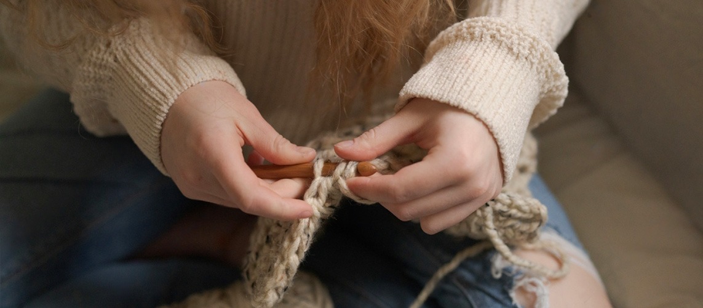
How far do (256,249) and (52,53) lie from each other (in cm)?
31

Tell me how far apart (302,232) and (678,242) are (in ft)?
1.81

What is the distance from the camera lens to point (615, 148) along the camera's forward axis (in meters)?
0.81

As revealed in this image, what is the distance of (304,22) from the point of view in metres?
0.56

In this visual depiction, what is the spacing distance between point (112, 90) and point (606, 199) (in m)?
0.68

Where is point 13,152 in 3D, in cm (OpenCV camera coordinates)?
(-45, 0, 70)

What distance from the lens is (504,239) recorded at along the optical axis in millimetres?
566

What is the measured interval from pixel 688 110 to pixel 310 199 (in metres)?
0.51

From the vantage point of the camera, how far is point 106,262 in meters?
0.69

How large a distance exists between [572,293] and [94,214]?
0.59m

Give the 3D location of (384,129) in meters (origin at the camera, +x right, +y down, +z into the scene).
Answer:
(0.03, -0.02, 0.46)

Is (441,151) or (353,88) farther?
(353,88)

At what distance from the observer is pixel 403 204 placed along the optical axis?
45 cm

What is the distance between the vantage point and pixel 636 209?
0.75m

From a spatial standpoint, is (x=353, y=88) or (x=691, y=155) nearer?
(x=353, y=88)

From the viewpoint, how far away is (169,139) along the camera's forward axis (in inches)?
19.6

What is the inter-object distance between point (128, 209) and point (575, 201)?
0.64 meters

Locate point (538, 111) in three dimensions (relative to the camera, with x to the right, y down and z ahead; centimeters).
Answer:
(21, -5, 58)

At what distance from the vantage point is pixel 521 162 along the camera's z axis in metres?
0.62

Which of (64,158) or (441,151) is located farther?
(64,158)

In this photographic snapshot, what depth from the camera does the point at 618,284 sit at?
695mm

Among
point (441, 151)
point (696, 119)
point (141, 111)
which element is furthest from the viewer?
point (696, 119)

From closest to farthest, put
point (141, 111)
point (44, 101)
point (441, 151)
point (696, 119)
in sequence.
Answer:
point (441, 151) → point (141, 111) → point (696, 119) → point (44, 101)
